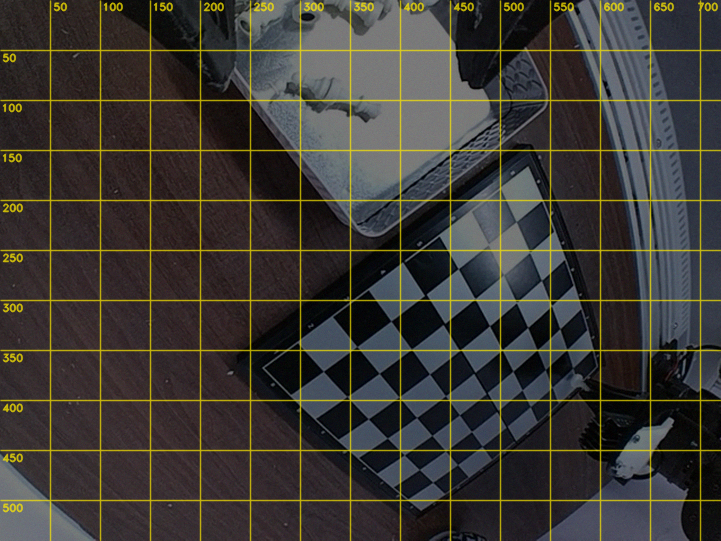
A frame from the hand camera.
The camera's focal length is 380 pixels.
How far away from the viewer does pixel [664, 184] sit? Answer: 34.0 centimeters
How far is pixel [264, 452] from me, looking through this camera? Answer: 30.7 centimeters
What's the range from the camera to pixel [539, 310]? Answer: 31.5 centimeters
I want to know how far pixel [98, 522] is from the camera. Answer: 29.1 centimeters
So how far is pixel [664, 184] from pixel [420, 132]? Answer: 32.7 centimeters
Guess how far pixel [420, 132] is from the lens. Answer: 26.0 centimeters
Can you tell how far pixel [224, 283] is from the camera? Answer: 25.9 centimeters
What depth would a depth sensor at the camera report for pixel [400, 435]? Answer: 31.6 centimeters
